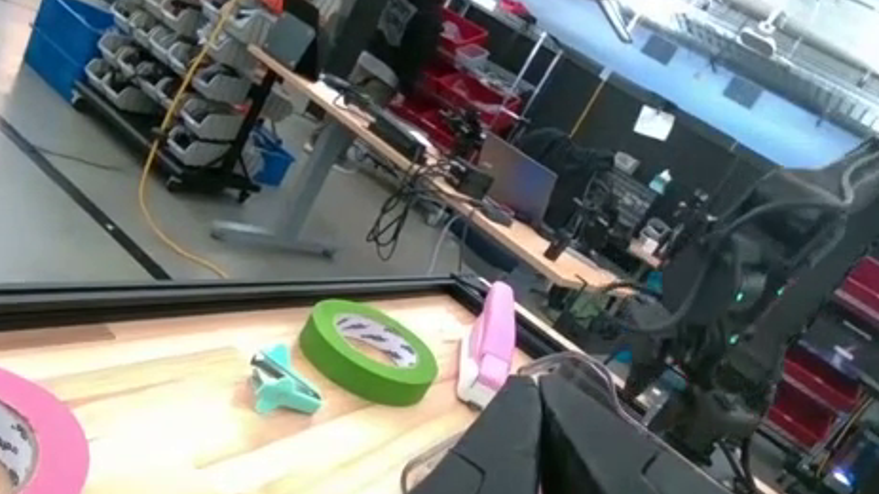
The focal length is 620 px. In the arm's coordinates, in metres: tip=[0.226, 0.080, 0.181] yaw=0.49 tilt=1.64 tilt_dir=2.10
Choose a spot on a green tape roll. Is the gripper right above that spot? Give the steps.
Green tape roll: at (393, 382)
Where the gripper would land: below the image
Offset right in the image: about 0.008 m
Offset up in the image: about 0.356 m
Image right, in the arm's axes = (cos(yaw), sin(yaw)) = (cos(0.49), sin(0.49)) = (0.882, 0.471)
Image up, in the arm's axes = (-sin(yaw), cos(yaw)) = (-0.471, 0.882)
Move = offset right * image right + offset up * image up = 0.008 * (0.882, 0.471) + 0.356 * (-0.471, 0.882) = (-0.161, 0.318) m
Goal = tip + move = (0.226, 0.080) + (-0.161, 0.318) = (0.065, 0.398) m
Distance to move = sqrt((-0.161)^2 + 0.318^2) = 0.356 m
Lined up (within 0.02 m)? 0.356 >= 0.02, so no
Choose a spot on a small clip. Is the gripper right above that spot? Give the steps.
Small clip: at (283, 390)
Where the gripper would land: below the image
Offset right in the image: about -0.059 m
Offset up in the image: about 0.280 m
Image right, in the arm's axes = (cos(yaw), sin(yaw)) = (cos(0.49), sin(0.49)) = (0.882, 0.471)
Image up, in the arm's axes = (-sin(yaw), cos(yaw)) = (-0.471, 0.882)
Move = offset right * image right + offset up * image up = -0.059 * (0.882, 0.471) + 0.280 * (-0.471, 0.882) = (-0.184, 0.219) m
Goal = tip + move = (0.226, 0.080) + (-0.184, 0.219) = (0.042, 0.299) m
Distance to move = sqrt((-0.184)^2 + 0.219^2) = 0.286 m
Lined up (within 0.02 m)? 0.286 >= 0.02, so no
